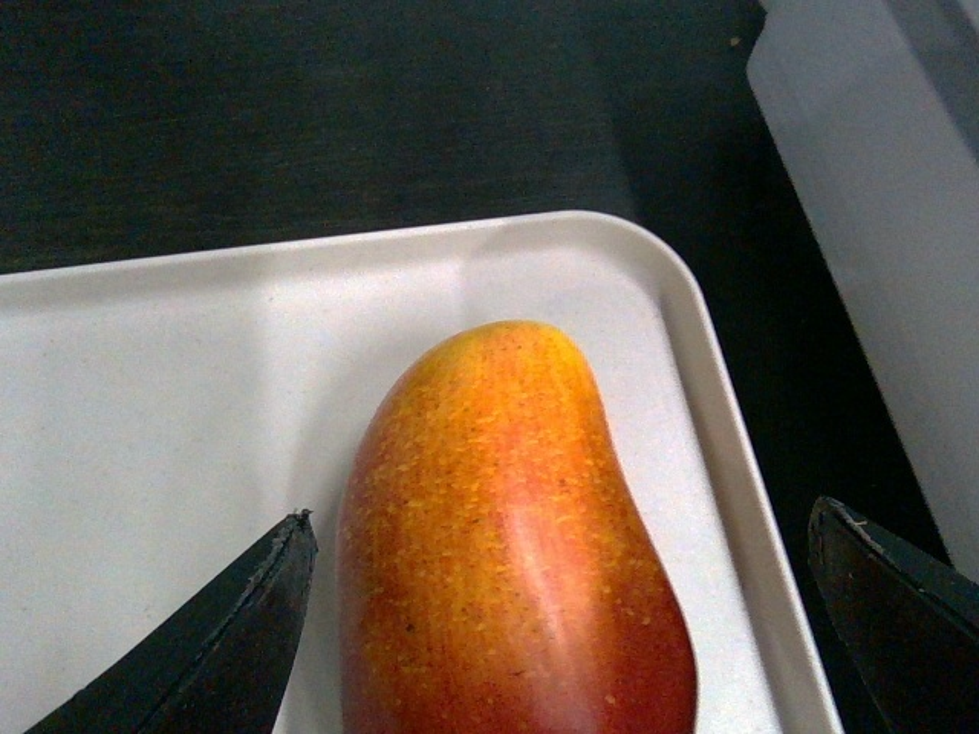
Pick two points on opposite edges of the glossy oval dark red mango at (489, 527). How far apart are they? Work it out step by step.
True span ≈ 5.6 cm
Edge pixels: (341, 527), (643, 527)
Span in pixels = 643 - 341 = 302 px
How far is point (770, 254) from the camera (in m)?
0.190
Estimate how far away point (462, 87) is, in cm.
21.8
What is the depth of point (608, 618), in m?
0.099
